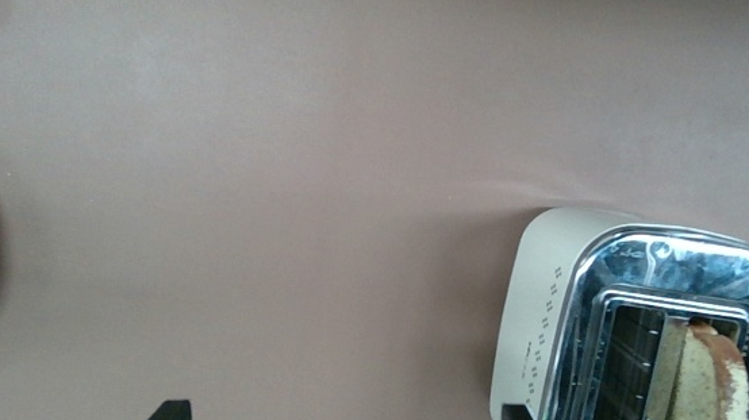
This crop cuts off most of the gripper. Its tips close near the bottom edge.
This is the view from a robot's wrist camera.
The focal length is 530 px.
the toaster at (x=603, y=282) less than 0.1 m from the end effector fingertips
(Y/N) N
